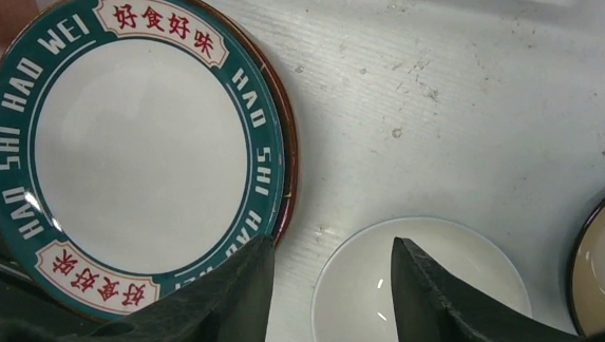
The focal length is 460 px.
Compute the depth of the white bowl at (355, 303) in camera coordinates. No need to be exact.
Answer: About 28cm.
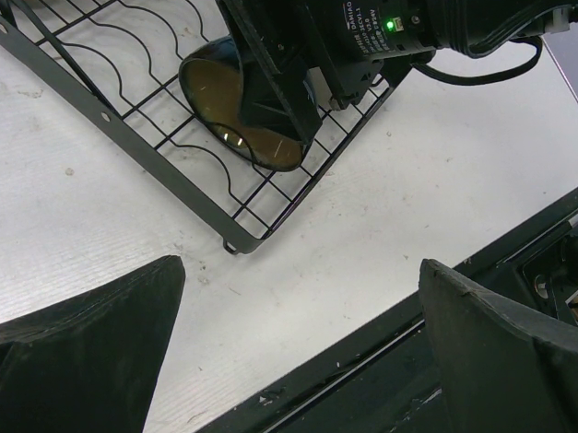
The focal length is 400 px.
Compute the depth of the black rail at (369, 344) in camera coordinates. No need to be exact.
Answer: About 40cm.
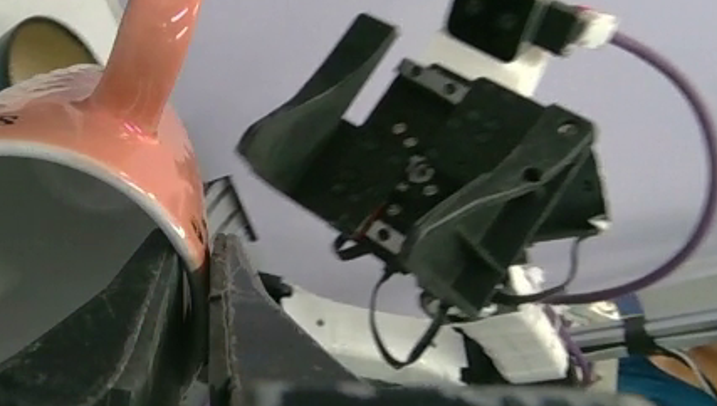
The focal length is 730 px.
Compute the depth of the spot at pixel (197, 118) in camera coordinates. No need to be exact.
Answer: About 87cm.
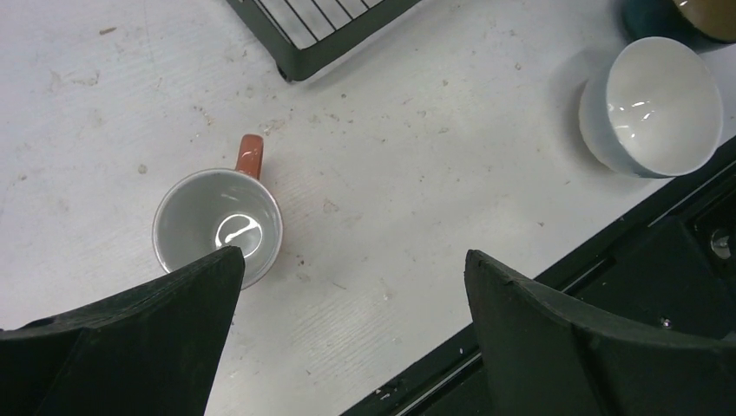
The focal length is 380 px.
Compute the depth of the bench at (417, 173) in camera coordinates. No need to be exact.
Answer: About 32cm.
